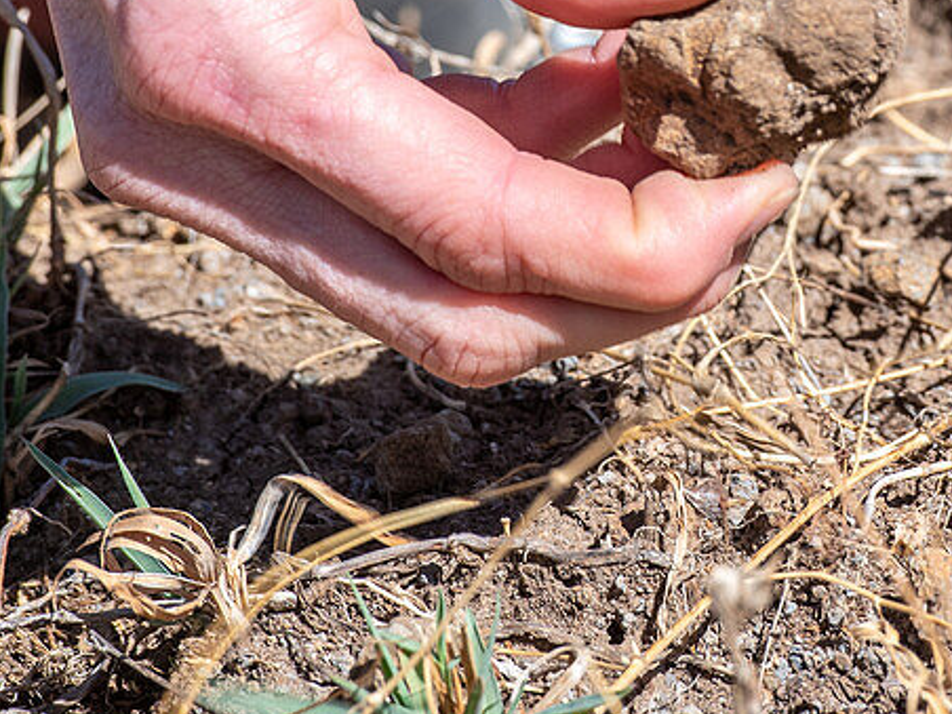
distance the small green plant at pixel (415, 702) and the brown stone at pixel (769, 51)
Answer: approx. 11.9 cm
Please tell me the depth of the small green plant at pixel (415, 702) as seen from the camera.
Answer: approx. 36.3 cm
